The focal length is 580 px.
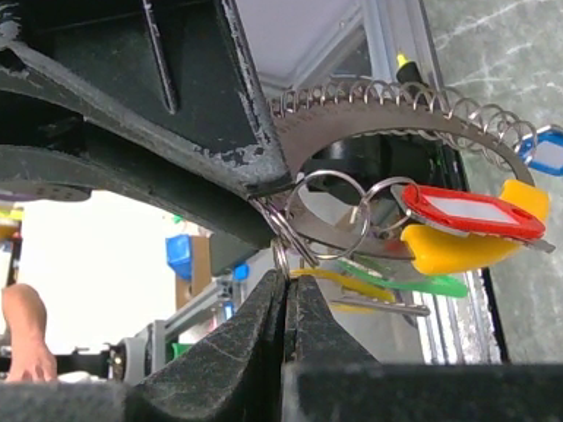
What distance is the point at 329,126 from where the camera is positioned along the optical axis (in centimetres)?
16.4

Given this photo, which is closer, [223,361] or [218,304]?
[223,361]

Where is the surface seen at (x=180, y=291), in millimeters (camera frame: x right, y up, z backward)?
(-495, -396, -2868)

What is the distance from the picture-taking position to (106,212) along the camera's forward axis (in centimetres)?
289.8

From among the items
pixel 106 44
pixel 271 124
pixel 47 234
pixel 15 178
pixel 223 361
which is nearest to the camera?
pixel 223 361

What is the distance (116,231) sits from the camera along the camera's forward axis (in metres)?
2.874

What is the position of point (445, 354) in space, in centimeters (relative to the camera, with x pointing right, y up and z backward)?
(15.3, -13.4, -52.9)

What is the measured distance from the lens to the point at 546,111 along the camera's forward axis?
472 millimetres

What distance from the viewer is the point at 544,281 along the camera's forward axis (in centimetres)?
44.9

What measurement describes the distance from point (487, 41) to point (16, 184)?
469 mm

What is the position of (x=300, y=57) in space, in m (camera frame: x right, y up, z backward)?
(0.029, 0.231, -0.866)

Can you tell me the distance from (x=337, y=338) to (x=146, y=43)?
0.113m

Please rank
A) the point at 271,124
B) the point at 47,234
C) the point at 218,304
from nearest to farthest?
1. the point at 271,124
2. the point at 218,304
3. the point at 47,234

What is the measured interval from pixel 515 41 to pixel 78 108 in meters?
0.462

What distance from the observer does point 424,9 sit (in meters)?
0.634

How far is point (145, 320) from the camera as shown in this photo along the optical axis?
2.742 m

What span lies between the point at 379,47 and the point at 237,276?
43.7 cm

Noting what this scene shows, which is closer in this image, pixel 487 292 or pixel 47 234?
pixel 487 292

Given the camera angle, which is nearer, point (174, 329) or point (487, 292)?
point (487, 292)

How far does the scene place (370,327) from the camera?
25.62 inches

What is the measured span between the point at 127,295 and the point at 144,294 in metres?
0.075

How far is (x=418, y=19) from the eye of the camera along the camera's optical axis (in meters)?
0.631

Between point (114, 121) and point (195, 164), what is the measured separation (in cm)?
2.6
